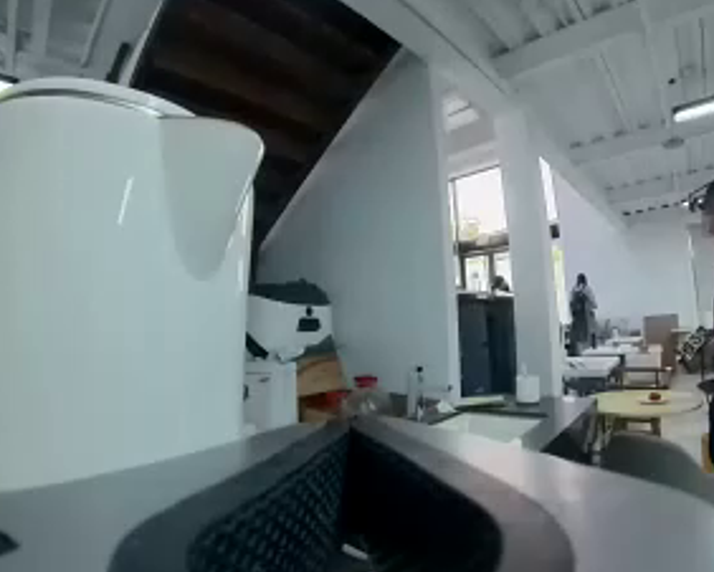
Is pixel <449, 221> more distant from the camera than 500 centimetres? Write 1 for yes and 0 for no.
0

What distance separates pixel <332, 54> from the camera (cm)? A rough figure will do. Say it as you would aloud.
Two hundred eight centimetres

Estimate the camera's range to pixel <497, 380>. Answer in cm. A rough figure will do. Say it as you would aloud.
Two hundred sixty-four centimetres

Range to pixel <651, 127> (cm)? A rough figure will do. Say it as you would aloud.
Three hundred thirty-one centimetres

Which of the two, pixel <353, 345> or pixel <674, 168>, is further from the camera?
Pixel <674, 168>

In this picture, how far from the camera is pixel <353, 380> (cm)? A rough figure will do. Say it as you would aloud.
Two hundred thirty-two centimetres

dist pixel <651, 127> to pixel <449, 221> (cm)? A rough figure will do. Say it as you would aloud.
Three hundred twenty-three centimetres

